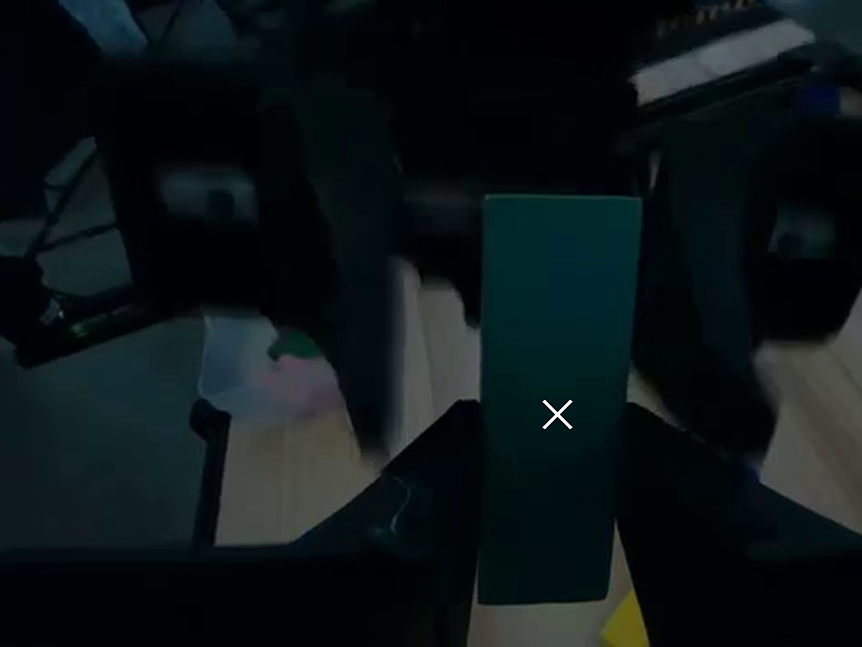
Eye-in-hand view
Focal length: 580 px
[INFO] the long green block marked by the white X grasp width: 0.023 metres
